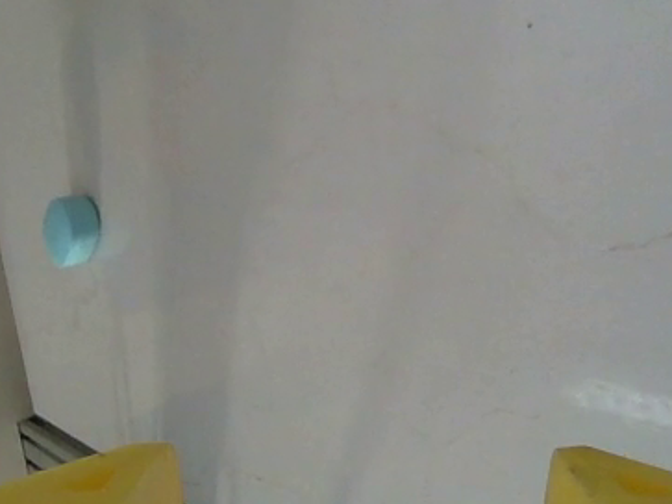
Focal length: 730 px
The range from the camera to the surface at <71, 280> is 59.7 cm.
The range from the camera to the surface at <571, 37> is 23.8 cm.
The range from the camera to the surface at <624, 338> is 25.2 cm.
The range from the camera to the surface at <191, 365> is 48.3 cm.
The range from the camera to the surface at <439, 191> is 29.6 cm.
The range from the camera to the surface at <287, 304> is 39.0 cm.
